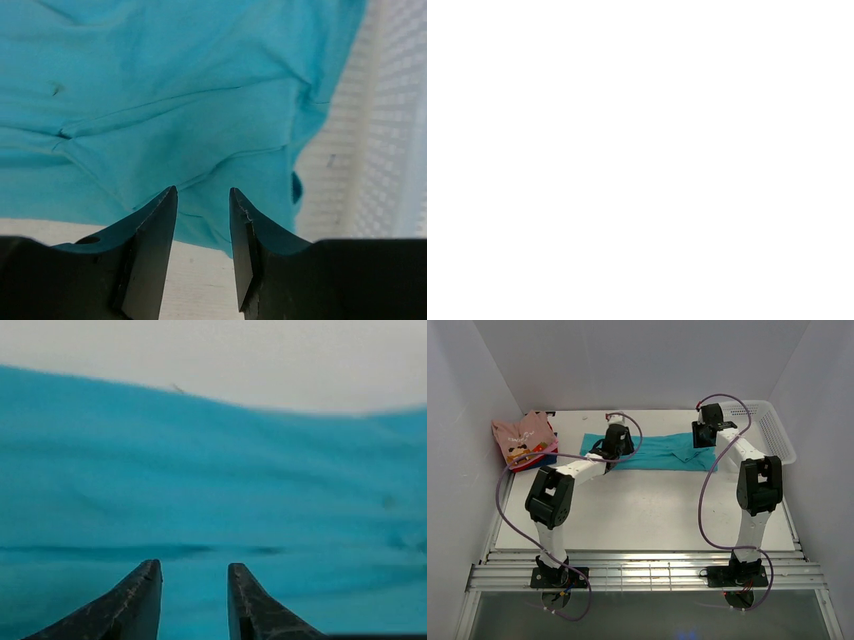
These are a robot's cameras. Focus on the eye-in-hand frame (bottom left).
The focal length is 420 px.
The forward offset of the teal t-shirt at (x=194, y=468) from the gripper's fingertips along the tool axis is 11 cm.
